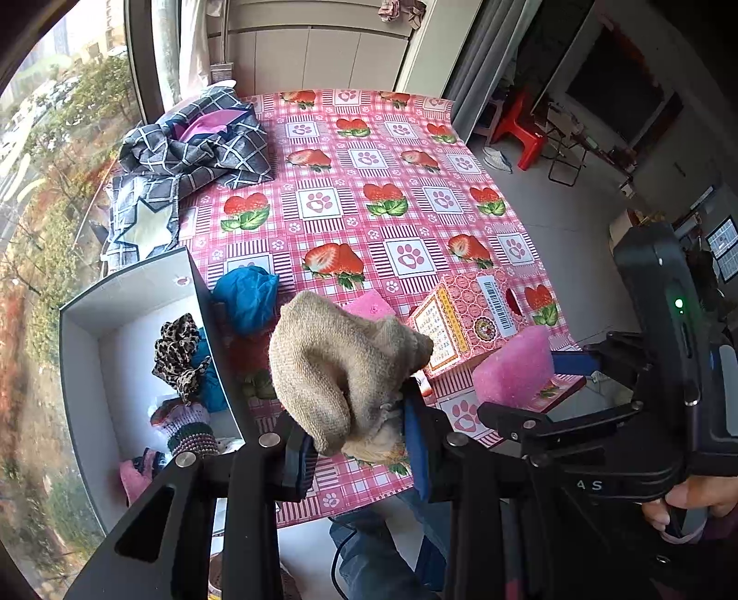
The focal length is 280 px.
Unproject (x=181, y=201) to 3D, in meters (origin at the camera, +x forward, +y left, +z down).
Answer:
(0.393, 0.314, -0.197)

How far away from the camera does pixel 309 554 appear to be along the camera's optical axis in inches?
24.43

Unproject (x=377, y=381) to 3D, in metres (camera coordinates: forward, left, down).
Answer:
(0.094, -0.005, 0.022)

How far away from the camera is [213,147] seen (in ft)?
1.25

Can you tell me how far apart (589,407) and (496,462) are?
1468mm

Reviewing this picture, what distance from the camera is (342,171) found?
48.5cm

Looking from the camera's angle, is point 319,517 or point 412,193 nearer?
point 319,517

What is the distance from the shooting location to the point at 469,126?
53.09 inches

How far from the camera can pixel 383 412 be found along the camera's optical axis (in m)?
0.10

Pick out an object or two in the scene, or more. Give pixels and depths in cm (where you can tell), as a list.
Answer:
- beige sock [342, 365]: 9.4 cm
- white box [88, 369]

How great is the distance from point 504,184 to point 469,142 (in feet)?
1.36

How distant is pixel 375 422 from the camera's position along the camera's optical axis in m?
0.10

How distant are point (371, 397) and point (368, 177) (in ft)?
1.60

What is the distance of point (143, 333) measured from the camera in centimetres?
29.6

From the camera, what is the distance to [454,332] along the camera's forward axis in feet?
0.78

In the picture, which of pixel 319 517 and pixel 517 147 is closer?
pixel 319 517

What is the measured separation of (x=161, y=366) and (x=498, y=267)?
1.769 feet
